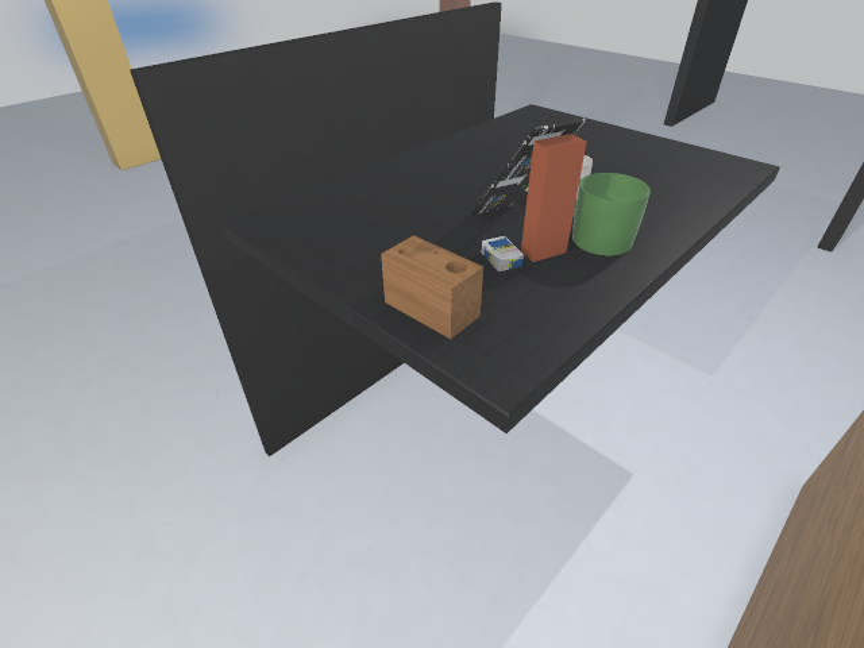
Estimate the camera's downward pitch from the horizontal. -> 40°
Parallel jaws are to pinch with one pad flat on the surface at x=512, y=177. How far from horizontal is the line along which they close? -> 39°
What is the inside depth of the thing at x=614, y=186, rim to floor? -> 82 millimetres
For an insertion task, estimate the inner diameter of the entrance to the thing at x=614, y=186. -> 90 millimetres
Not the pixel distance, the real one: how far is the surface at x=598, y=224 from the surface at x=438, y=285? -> 279 millimetres
